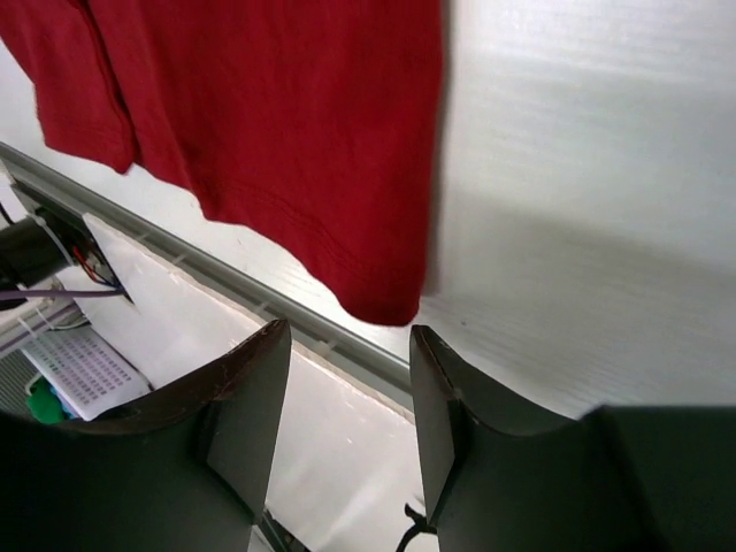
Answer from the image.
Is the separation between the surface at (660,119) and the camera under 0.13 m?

yes

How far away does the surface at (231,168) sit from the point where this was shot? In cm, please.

The surface at (231,168) sits about 18.3 cm away.

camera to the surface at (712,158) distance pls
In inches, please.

Approximately 3.4 in.

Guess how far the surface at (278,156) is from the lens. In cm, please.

That's 16.3 cm.

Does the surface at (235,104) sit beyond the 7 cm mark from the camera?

yes

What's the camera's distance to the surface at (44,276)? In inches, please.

Roughly 18.1 in.

